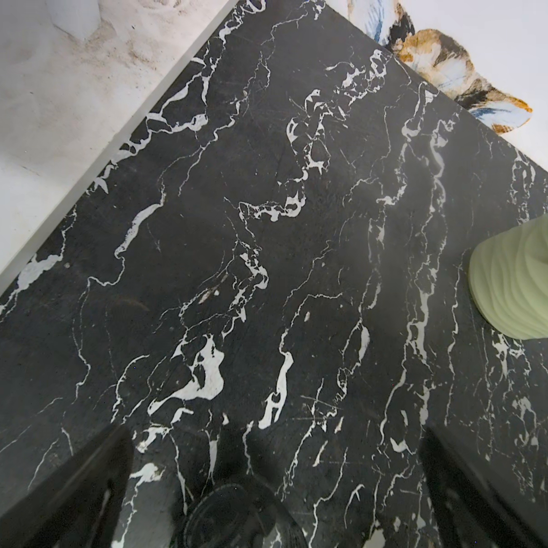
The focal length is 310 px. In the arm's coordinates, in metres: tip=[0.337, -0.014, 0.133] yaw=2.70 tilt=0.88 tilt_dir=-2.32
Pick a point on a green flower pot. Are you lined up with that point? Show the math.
Green flower pot: pixel (526, 295)
Spot straight below the gripper: (217, 413)
Error right in the image ≈ 0.242 m
Error up in the image ≈ 0.081 m
Image right, in the arm's axes = (cos(yaw), sin(yaw)) = (cos(2.70), sin(2.70)) = (-0.904, 0.427)
Image up, in the arm's axes = (-sin(yaw), cos(yaw)) = (-0.427, -0.904)
Move = error right * image right + error up * image up = 0.242 * (-0.904, 0.427) + 0.081 * (-0.427, -0.904) = (-0.253, 0.030) m
Goal = tip + move = (0.337, -0.014) + (-0.253, 0.030) = (0.084, 0.016) m
Length of the move = sqrt((-0.253)^2 + 0.030^2) = 0.255 m
Lined up (within 0.02 m)? 0.255 >= 0.02, so no
